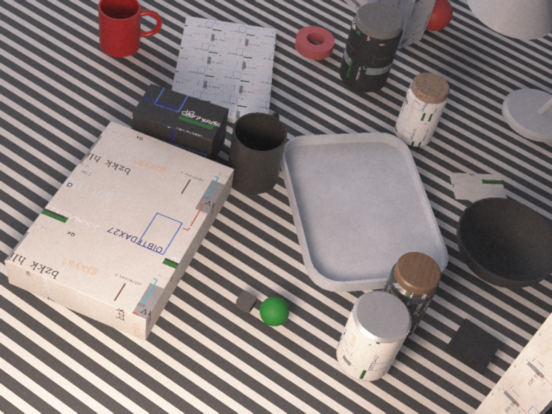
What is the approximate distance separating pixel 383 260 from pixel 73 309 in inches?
17.33

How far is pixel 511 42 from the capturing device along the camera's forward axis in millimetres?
1553

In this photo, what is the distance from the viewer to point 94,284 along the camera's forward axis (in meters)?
1.04

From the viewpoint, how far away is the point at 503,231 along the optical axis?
124.4 cm

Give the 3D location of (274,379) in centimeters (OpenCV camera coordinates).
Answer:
(-0.2, 22.2, 105.3)

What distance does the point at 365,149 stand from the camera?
1.32 m

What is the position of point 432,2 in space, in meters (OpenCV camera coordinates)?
(0.276, -0.362, 1.450)

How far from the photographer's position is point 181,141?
3.977 feet

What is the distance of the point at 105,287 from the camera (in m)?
1.04

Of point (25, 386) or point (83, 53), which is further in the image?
point (83, 53)

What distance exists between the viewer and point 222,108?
4.052 feet

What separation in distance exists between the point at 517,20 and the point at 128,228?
0.67 metres

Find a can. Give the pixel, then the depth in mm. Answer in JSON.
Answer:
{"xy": [373, 335], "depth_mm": 986}

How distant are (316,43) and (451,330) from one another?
1.964 feet

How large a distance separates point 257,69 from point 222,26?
12.0 centimetres

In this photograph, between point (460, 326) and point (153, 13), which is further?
point (153, 13)

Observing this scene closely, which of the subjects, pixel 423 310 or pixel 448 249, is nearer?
pixel 423 310

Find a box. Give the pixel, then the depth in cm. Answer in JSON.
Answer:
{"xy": [122, 229], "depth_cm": 109.8}

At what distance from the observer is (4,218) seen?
45.22 inches
